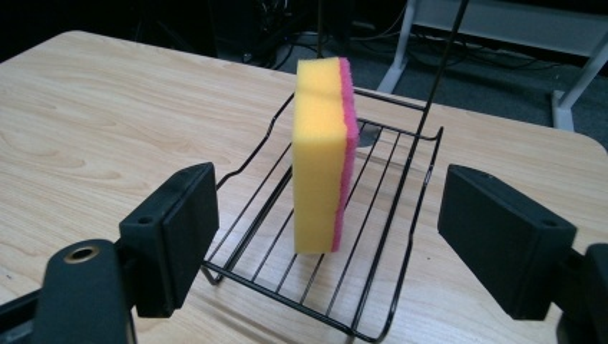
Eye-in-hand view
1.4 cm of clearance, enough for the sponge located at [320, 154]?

No

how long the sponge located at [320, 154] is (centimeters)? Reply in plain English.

Somewhere around 12.3 cm.

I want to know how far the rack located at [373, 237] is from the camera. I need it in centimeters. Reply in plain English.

It's 26.4 cm away.

